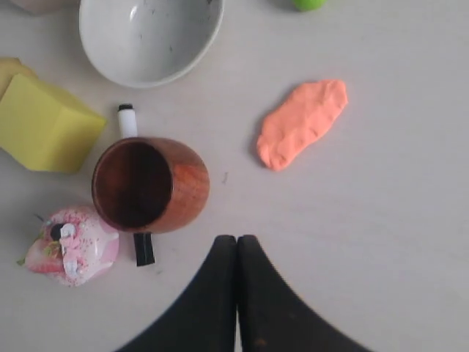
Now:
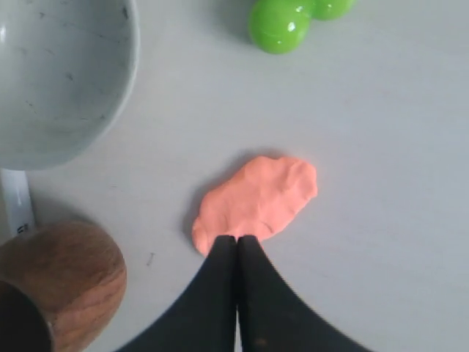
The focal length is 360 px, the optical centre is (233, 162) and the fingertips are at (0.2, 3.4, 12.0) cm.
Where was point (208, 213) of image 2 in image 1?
[268, 130]
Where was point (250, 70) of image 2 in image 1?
[293, 28]
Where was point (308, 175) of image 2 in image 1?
[339, 89]
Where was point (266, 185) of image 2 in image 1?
[310, 101]
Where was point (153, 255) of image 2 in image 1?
[227, 174]
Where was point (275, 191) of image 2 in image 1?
[317, 103]
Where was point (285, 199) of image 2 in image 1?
[324, 109]
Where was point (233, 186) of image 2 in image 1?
[285, 106]
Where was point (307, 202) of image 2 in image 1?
[341, 110]
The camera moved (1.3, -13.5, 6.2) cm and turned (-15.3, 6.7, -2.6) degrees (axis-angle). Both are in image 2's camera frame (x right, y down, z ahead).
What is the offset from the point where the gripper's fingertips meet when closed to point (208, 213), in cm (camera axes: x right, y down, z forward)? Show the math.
Match in image 1: (268, 130)
Lens distortion: small
Corrected for the turn = (268, 130) rotated by (15.3, -6.7, 2.6) degrees = (230, 29)
Disparity in y = 29 - 213 = -184 px
Pixels from centre = 29 - 162 = -133 px
Depth = (focal length * move down - pixels from centre * move ahead) / disparity = (360 * (-13.5) - (-133) * 6.2) / (-184) = (-4860 - (-824.6)) / (-184) = -4035.4 / (-184) = 21.9 cm
Right of the camera = (x - centre x) * depth / focal length = (208 - 233) * 21.9 / 360 = -1.5 cm
Down from the camera = (y - centre y) * depth / focal length = (213 - 162) * 21.9 / 360 = 3.1 cm
Offset = (right, down, depth) - fingertips = (-1.5, 3.1, 21.9) - (0.2, 3.4, 12.0) = (-1.7, -0.3, 9.9) cm
Between the fingers? no
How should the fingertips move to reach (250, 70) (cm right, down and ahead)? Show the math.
Match in image 1: (293, 28)
Lens distortion: small
Corrected for the turn = (293, 28) rotated by (15.3, -6.7, 2.6) degrees = (265, -91)
Disparity in y = -91 - 70 = -161 px
Pixels from centre = -91 - 162 = -253 px
Depth = (focal length * move down - pixels from centre * move ahead) / disparity = (360 * (-13.5) - (-253) * 6.2) / (-161) = (-4860 - (-1568.6)) / (-161) = -3291.4 / (-161) = 20.4 cm
Right of the camera = (x - centre x) * depth / focal length = (250 - 233) * 20.4 / 360 = 1.0 cm
Down from the camera = (y - centre y) * depth / focal length = (70 - 162) * 20.4 / 360 = -5.2 cm
Offset = (right, down, depth) - fingertips = (1.0, -5.2, 20.4) - (0.2, 3.4, 12.0) = (0.8, -8.6, 8.4) cm
Between the fingers? no
